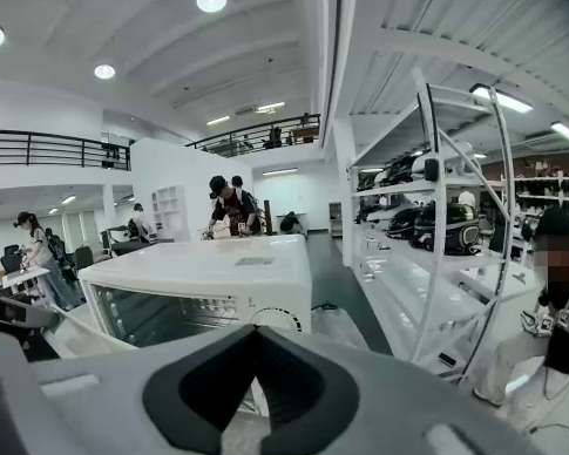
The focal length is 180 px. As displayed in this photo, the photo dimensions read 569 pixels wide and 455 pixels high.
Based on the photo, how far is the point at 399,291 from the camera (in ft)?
4.234

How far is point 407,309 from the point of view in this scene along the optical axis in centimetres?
102.1

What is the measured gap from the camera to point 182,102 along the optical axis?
17.571 ft

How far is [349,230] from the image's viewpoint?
277.1cm

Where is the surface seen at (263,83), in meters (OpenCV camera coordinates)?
(-0.594, -5.202, 5.453)

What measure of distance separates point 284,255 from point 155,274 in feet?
0.573

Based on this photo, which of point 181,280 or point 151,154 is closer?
point 181,280

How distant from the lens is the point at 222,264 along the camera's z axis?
215 millimetres

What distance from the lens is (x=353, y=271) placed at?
2.686 m

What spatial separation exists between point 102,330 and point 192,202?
422.7 centimetres

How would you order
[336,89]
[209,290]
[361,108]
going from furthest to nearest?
[361,108] → [336,89] → [209,290]

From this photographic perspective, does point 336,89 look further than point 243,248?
Yes

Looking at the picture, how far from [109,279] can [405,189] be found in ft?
4.482

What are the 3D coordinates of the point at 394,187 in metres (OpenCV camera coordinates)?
(0.783, -0.289, 1.176)

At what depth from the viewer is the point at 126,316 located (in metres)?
0.270

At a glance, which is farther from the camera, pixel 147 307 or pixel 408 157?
pixel 408 157

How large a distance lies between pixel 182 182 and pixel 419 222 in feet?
14.773

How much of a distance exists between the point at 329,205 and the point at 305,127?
257.3 cm

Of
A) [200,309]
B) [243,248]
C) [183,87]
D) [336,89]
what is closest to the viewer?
[243,248]

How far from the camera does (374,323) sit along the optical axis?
1.465 meters

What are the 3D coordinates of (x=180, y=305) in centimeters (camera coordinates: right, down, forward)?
(-30.9, 23.5, 44.5)

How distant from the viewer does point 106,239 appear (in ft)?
9.709

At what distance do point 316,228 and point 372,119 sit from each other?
3719 mm
